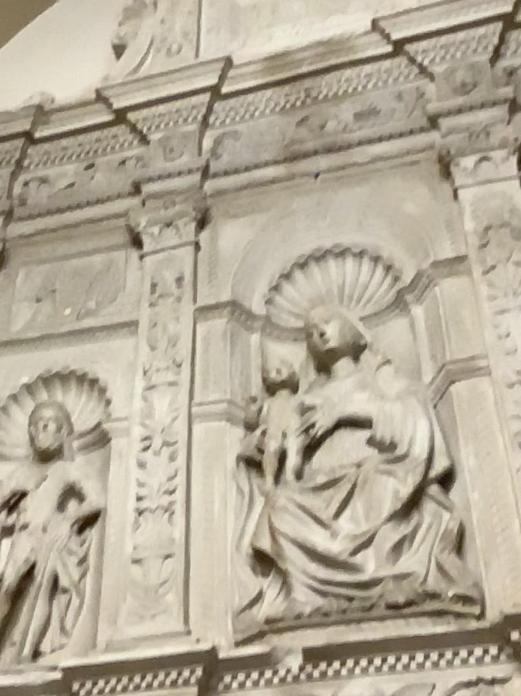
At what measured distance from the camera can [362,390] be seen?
260 cm

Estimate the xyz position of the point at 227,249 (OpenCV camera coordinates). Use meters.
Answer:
(-0.08, -0.25, 3.03)

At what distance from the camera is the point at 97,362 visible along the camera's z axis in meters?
2.86

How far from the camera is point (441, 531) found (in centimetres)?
233

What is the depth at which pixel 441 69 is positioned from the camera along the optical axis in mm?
3162

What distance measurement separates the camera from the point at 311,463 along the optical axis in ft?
8.14

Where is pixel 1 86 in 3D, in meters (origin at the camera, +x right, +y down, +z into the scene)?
(-0.88, -0.89, 4.04)

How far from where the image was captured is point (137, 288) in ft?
9.83

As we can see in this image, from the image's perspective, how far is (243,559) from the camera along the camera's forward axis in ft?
7.80

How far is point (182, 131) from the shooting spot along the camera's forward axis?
131 inches

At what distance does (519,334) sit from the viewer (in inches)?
101
